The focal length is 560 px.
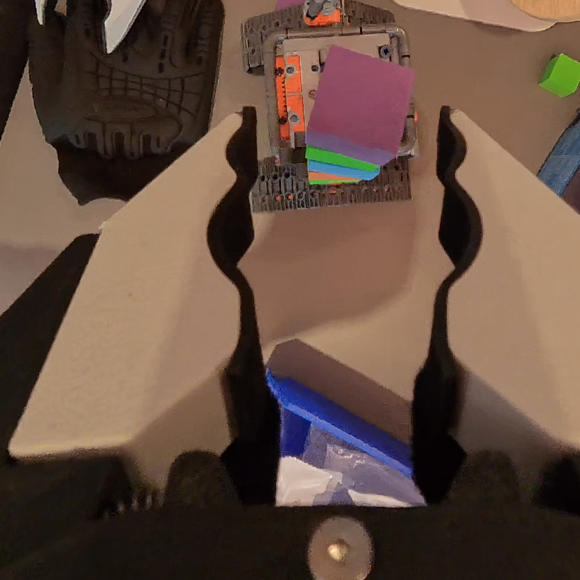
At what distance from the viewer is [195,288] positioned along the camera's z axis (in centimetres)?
8.5

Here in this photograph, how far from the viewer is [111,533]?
59 mm

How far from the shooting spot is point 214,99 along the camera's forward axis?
17.89 inches

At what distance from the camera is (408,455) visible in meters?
0.442

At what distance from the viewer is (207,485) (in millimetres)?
64

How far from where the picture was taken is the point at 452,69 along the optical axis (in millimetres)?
447

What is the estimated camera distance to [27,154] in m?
0.473

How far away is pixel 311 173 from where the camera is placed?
0.227 m
